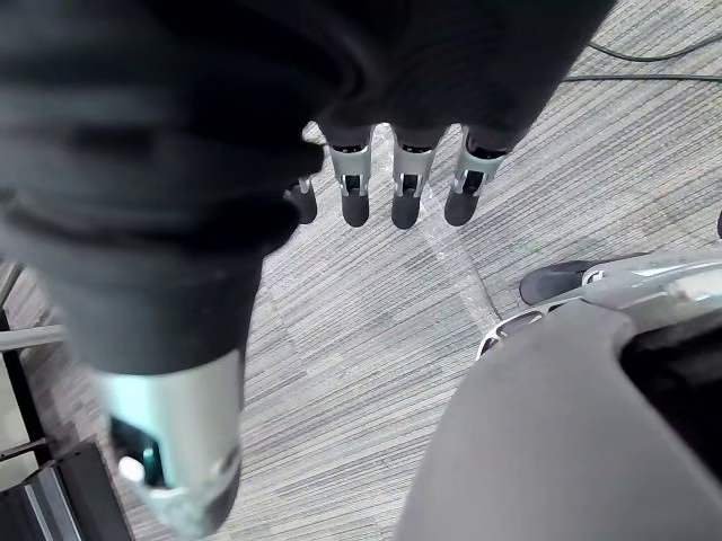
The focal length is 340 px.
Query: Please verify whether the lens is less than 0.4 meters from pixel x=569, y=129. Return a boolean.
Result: false
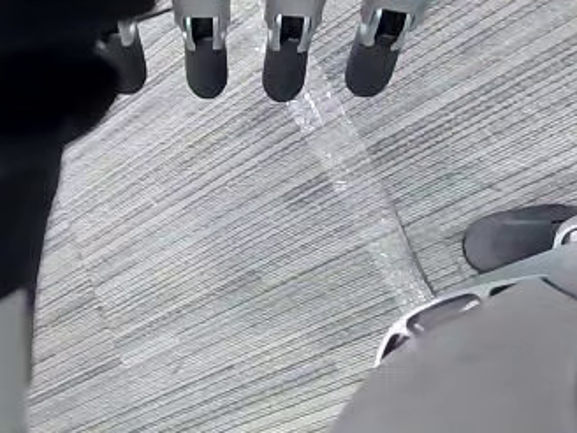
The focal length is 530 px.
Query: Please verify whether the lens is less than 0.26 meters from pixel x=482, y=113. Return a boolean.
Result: false
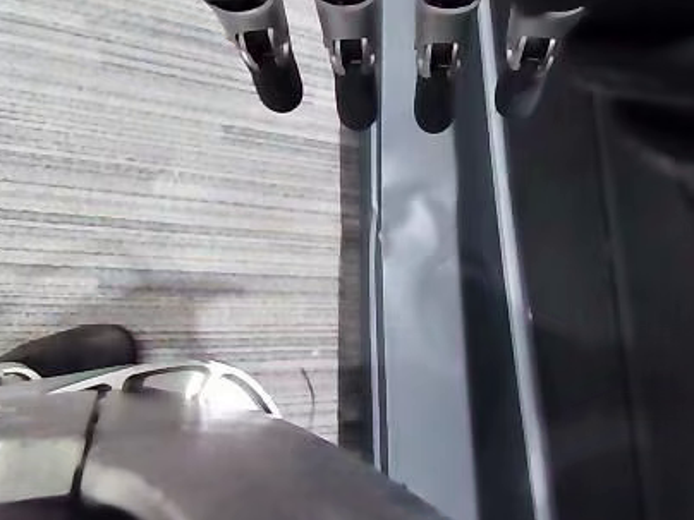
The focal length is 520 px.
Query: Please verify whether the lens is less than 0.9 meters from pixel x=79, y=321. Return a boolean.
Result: true
